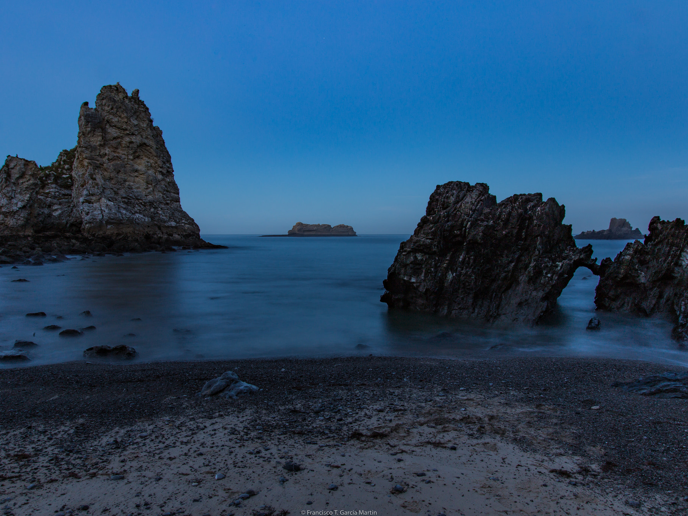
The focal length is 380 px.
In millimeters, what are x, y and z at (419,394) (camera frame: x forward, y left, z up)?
(4938, -970, -1776)

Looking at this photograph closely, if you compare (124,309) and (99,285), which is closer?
(124,309)

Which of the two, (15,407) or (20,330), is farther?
(20,330)

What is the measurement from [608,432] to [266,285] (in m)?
17.1

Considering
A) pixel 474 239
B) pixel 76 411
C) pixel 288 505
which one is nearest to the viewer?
pixel 288 505

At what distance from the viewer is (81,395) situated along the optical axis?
4907 mm

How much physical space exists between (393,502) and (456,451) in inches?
37.8

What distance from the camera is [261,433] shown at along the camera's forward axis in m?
3.80

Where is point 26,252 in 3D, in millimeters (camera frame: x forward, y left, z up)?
(28358, 23928, 376)

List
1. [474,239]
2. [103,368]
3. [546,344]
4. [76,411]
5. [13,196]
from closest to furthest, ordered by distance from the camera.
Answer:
1. [76,411]
2. [103,368]
3. [546,344]
4. [474,239]
5. [13,196]

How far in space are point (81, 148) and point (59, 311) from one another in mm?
37009

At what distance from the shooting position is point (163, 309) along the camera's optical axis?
41.6 ft

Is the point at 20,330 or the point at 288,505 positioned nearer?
the point at 288,505

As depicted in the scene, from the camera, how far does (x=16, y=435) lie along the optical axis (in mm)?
3733

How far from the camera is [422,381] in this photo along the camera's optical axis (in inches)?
217

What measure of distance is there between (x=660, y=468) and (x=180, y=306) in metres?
13.1

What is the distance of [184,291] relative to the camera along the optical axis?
55.3 ft

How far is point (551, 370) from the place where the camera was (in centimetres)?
618

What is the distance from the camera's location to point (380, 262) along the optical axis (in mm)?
33639

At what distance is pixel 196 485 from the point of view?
2.93m

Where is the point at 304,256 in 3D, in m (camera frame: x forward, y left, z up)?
(42.73, 4.46, 0.09)

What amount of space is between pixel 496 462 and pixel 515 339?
21.5ft

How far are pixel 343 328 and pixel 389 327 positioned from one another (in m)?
1.28
